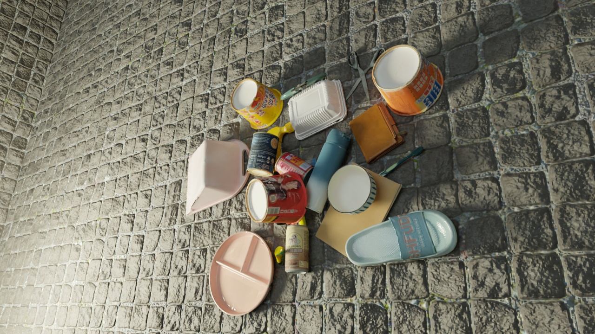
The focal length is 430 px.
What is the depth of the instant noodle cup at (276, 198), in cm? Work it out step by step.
Edge pixels: (245, 198), (307, 198)
Actual size parallel to the image plane ~ 15.5 cm
Size in pixels = 307 - 245 = 62 px
Distance from the camera = focal length * actual size / size in pixels = 430 * 15.5 / 62 = 107.5 cm
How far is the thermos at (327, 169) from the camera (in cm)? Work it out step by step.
Edge pixels: (342, 131), (309, 208)
Actual size parallel to the image plane ~ 21.7 cm
Size in pixels = sqrt((342 - 309)**2 + (208 - 131)**2) = 84 px
Distance from the camera = focal length * actual size / size in pixels = 430 * 21.7 / 84 = 111.1 cm
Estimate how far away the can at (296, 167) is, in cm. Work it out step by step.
Edge pixels: (277, 159), (309, 174)
Actual size parallel to the image plane ~ 9.6 cm
Size in pixels = sqrt((309 - 277)**2 + (174 - 159)**2) = 35 px
Distance from the camera = focal length * actual size / size in pixels = 430 * 9.6 / 35 = 117.9 cm
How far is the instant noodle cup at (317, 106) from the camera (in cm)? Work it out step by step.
Edge pixels: (290, 121), (344, 94)
Actual size parallel to the image plane ~ 16.8 cm
Size in pixels = sqrt((344 - 290)**2 + (121 - 94)**2) = 60 px
Distance from the camera = focal length * actual size / size in pixels = 430 * 16.8 / 60 = 120.4 cm
